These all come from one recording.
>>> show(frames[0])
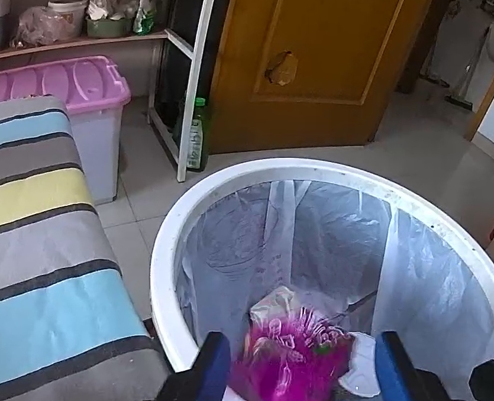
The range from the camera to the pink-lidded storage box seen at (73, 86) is 0.807 m.
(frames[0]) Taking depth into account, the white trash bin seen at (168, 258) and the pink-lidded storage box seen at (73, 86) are 0.801 m apart.
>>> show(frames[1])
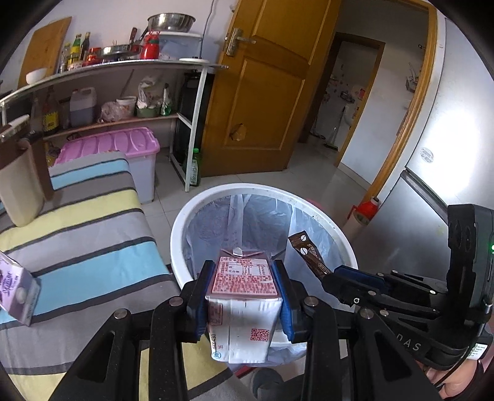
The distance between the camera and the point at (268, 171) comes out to 1.546 m.
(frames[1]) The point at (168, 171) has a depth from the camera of 1.193 m.
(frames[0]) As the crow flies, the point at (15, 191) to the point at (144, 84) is 1.167 m.
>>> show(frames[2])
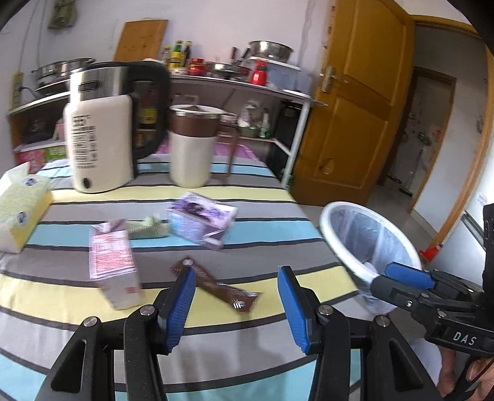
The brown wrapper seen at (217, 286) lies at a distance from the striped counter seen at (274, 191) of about 0.246 m.
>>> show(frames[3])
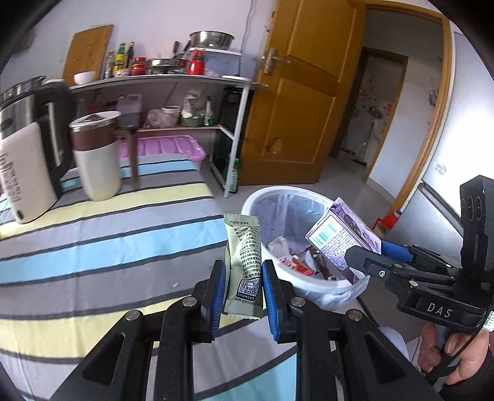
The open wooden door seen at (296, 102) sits 1.071 m from the camera.
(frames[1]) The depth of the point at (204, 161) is 1.146 m.
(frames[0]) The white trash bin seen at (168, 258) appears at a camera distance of 0.188 m.
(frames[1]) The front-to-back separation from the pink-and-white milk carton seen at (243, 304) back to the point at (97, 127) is 0.622 m.
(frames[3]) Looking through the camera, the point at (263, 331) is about 0.163 m away.
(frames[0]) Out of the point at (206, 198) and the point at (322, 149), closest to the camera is the point at (206, 198).
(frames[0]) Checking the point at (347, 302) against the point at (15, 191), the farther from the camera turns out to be the point at (347, 302).
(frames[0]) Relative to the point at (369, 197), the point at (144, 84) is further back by 0.978 m.
